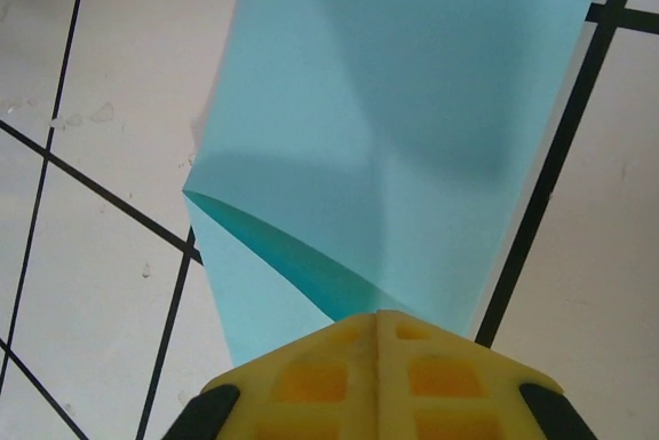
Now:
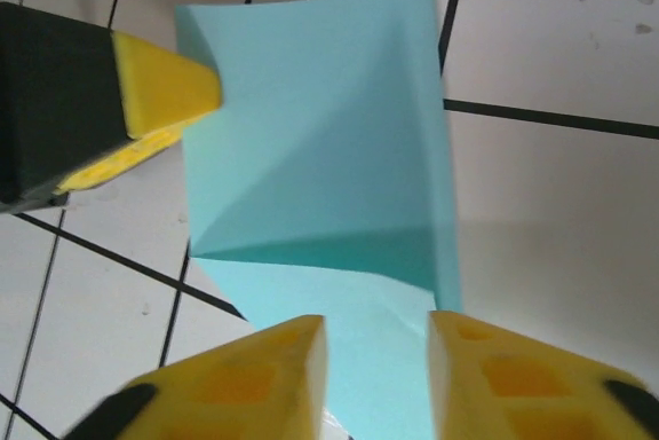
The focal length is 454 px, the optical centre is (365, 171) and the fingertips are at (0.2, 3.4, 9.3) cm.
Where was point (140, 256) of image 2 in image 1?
[137, 200]
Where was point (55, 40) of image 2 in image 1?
out of view
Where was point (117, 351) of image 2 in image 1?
[113, 313]
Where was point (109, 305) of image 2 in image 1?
[104, 256]
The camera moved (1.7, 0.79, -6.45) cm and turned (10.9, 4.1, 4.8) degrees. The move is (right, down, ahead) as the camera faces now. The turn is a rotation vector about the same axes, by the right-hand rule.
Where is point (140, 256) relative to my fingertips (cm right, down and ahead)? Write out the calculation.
Match in image 1: (137, 200)
Lens distortion: small
Corrected for the turn = (137, 200) rotated by (-10.9, -4.1, -4.8) degrees = (93, 314)
Disparity in y = 314 - 256 = 58 px
Pixels from centre = 314 - 171 = 143 px
Depth = (focal length × move down - pixels from centre × move ahead) / disparity = (454 × 0.79 - 143 × (-6.45)) / 58 = (358.66 - (-922.35)) / 58 = 1281.01 / 58 = 22.1 cm
Right of the camera ≈ -11.1 cm
Down from the camera ≈ 4.2 cm
From the fingertips = (right, down, depth) - fingertips = (-11.1, 4.2, 22.1) - (0.2, 3.4, 9.3) = (-11.3, 0.8, 12.8) cm
Between the fingers? no
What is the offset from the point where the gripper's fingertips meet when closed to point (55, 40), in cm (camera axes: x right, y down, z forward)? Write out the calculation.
Match in image 1: out of view, so can't triangulate
Depth ≈ 13.5 cm
Right of the camera ≈ -9.4 cm
Down from the camera ≈ -3.9 cm
From the fingertips = (right, down, depth) - fingertips = (-9.4, -3.9, 13.5) - (0.2, 3.4, 9.3) = (-9.6, -7.3, 4.2) cm
Between the fingers? no
